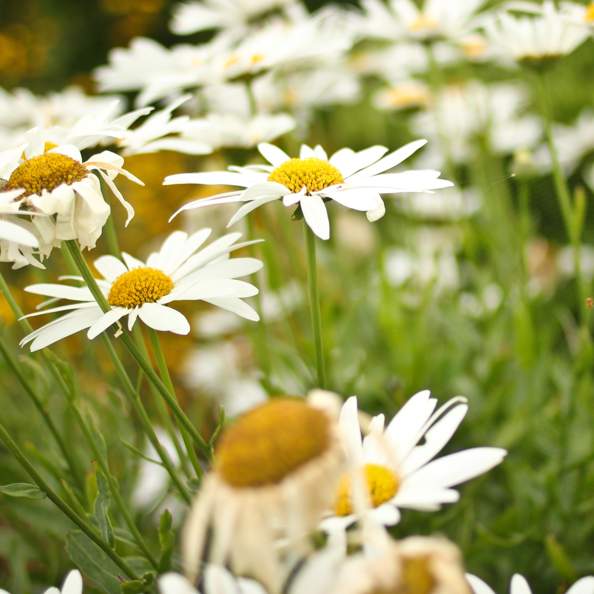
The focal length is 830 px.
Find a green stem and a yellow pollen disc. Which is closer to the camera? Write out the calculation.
Green stem: pixel (314, 305), depth ≈ 24.7 cm
Yellow pollen disc: pixel (271, 442), depth ≈ 16.6 cm
Depths: 16.6 < 24.7
Answer: yellow pollen disc
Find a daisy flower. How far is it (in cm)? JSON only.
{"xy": [315, 183], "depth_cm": 25.0}
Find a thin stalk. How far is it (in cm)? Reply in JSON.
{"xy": [1, 428], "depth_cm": 23.2}
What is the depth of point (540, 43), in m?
0.377
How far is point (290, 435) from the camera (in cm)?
16.6
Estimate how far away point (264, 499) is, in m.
0.164
